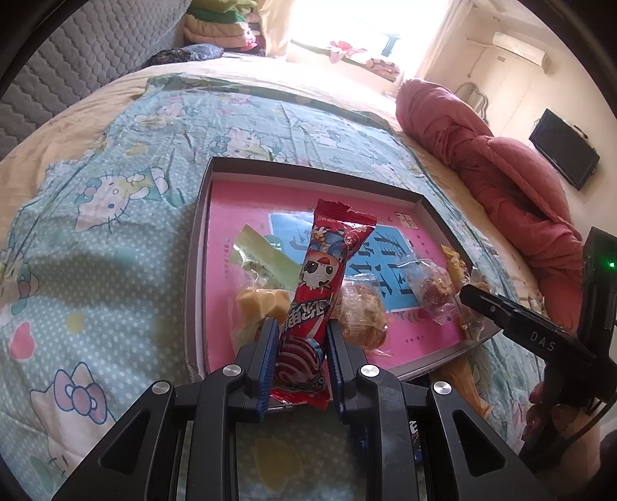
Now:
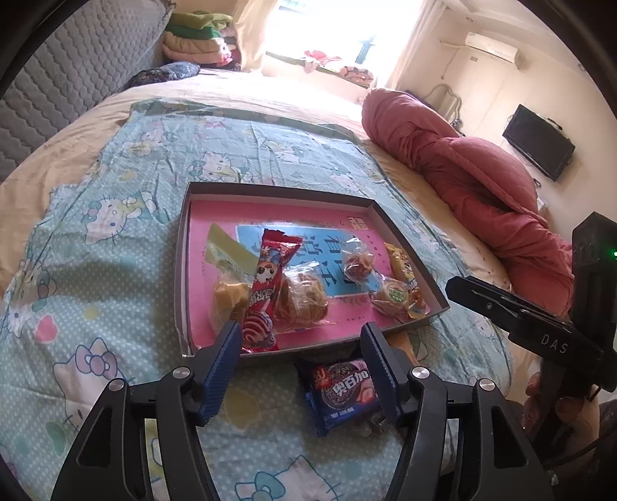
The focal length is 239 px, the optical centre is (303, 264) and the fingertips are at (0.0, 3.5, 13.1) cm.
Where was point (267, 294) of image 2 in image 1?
[320, 307]
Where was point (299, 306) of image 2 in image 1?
[354, 325]
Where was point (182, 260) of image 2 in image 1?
[199, 254]
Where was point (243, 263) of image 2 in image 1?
[278, 267]
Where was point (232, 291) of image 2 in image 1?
[262, 295]
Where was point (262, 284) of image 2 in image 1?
[312, 292]
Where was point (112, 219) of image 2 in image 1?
[112, 199]
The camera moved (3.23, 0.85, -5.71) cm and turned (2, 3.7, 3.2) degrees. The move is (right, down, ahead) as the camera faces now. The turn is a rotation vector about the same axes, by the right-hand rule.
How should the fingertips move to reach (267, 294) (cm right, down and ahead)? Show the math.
In image 1: (320, 307)
Lens distortion: small
Without the rotation = (320, 307) rotated by (-2, -3.7, -3.2) degrees = (307, 315)
Disparity in x = 307 - 267 = 40 px
Pixels from centre = 307 - 303 = 4 px
Depth = (focal length * move right - pixels from centre * move ahead) / disparity = (239 * 3.23 - 4 * (-5.71)) / 40 = (771.97 - (-22.84)) / 40 = 794.81 / 40 = 19.9 cm
Right of the camera = (x - centre x) * depth / focal length = (267 - 303) * 19.9 / 239 = -3.0 cm
Down from the camera = (y - centre y) * depth / focal length = (294 - 264) * 19.9 / 239 = 2.5 cm
Offset = (right, down, depth) - fingertips = (-3.0, 2.5, 19.9) - (0.0, 3.5, 13.1) = (-3.0, -1.0, 6.8) cm
Would the fingertips close on that exact spot? no
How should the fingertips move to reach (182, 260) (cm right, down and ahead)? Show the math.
In image 1: (199, 254)
Lens distortion: small
Without the rotation = (199, 254) rotated by (-2, -3.7, -3.2) degrees = (180, 269)
Disparity in y = 269 - 260 = 9 px, too small to triangulate
Depth by eye: about 20.9 cm
Right of the camera: about -11.6 cm
Down from the camera: about -0.4 cm
Offset = (right, down, depth) - fingertips = (-11.6, -0.4, 20.9) - (0.0, 3.5, 13.1) = (-11.6, -3.9, 7.8) cm
Would the fingertips close on that exact spot? no
